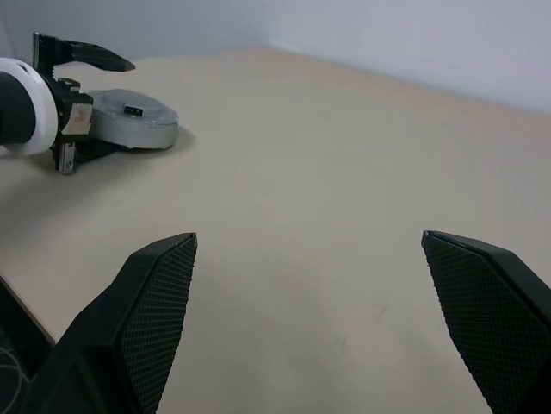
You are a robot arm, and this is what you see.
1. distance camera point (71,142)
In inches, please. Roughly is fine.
11 in
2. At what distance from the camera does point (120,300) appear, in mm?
64 mm
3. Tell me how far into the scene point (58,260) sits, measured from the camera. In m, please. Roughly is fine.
0.21 m
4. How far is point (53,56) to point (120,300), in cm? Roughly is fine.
27 cm
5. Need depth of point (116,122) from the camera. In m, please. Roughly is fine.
0.30 m
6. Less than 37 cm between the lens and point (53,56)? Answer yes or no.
yes
